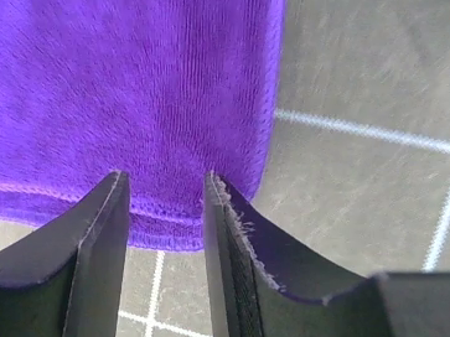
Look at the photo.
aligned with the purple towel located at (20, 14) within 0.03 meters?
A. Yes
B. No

B

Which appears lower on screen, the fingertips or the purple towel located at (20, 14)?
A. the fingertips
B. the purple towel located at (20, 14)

A

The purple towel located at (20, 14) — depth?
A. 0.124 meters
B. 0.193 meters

B

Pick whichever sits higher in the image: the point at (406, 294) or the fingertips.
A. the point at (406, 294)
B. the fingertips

B

